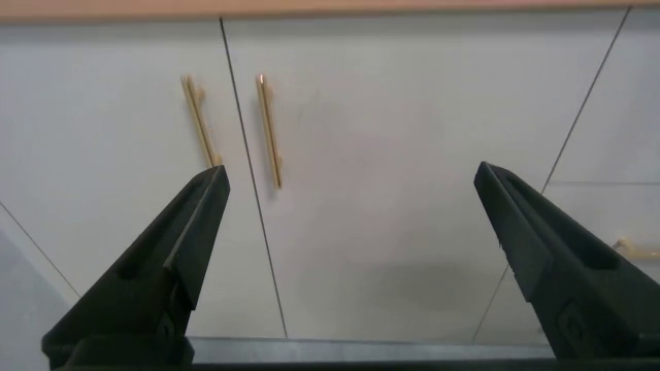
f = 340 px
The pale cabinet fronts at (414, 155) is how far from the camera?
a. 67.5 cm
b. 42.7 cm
b
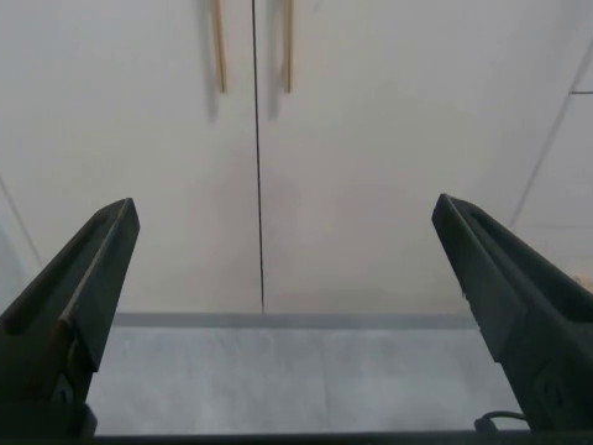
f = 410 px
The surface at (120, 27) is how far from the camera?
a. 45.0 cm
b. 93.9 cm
a
